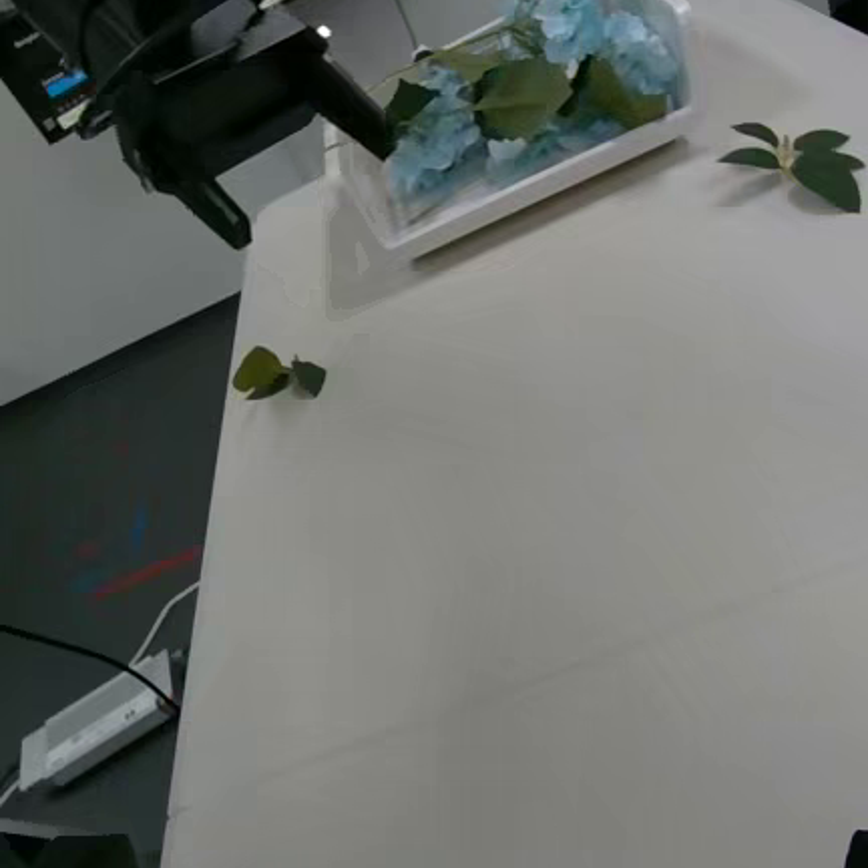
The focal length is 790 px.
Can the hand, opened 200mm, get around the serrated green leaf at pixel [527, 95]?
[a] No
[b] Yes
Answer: b
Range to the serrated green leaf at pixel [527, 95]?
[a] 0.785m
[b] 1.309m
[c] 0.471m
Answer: a
